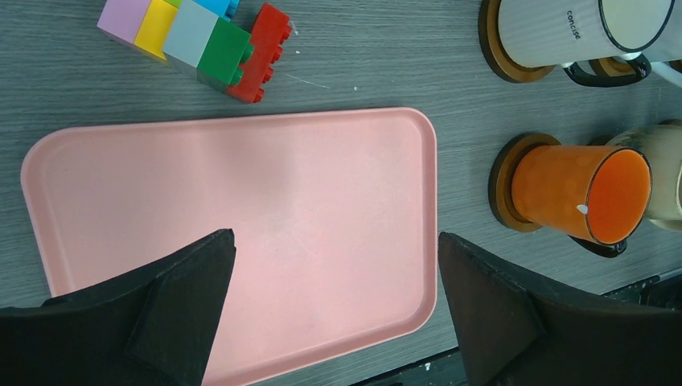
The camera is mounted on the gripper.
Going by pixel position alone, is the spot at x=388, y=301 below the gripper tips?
Yes
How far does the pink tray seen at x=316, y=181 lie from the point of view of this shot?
29.5 cm
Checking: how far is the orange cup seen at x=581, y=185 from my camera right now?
29.1 cm
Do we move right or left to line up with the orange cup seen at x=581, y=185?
Right
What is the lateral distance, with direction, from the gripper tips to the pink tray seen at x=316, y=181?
1.8 cm to the left
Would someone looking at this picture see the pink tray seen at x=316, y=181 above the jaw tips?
Yes
